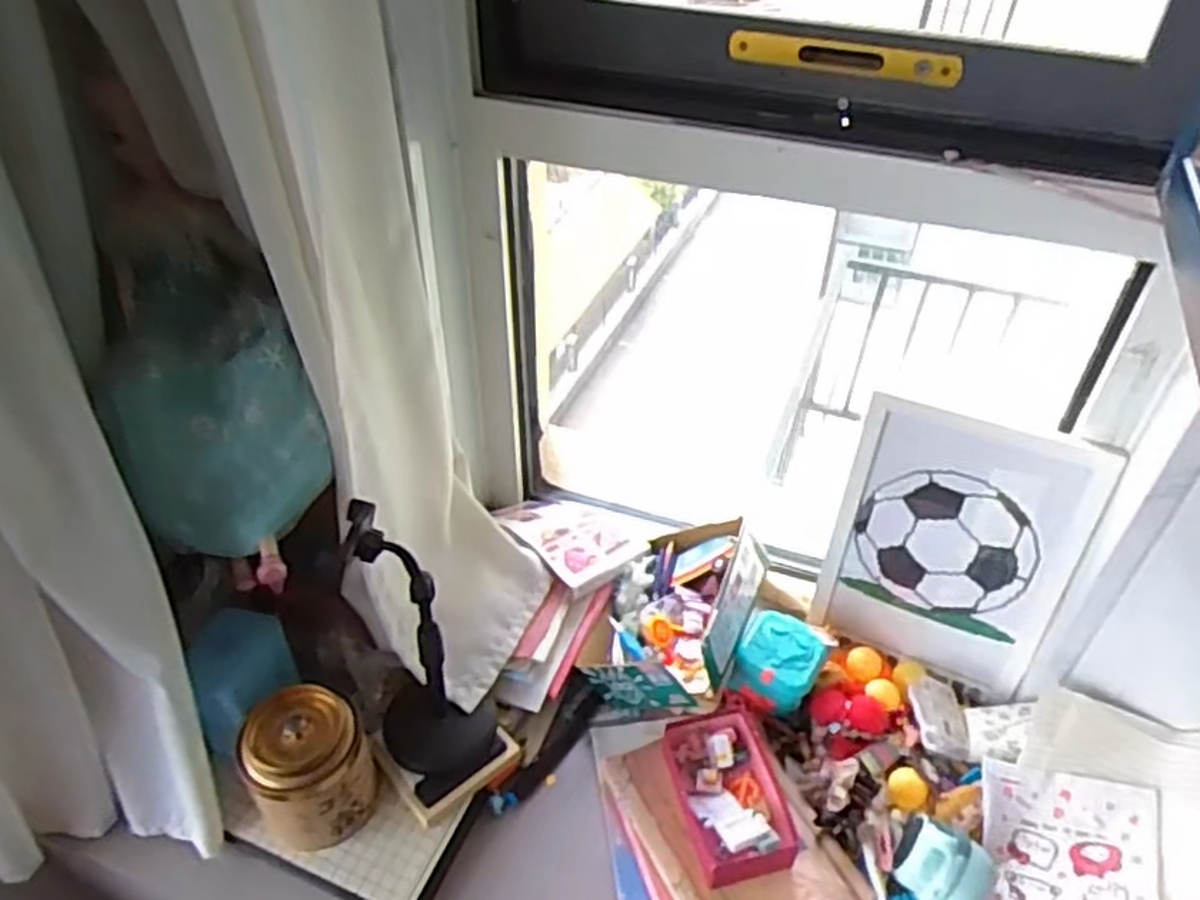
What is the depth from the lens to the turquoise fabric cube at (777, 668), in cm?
90.8
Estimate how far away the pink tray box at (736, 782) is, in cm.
82.3
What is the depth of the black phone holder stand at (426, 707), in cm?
76.7
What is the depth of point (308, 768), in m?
0.726
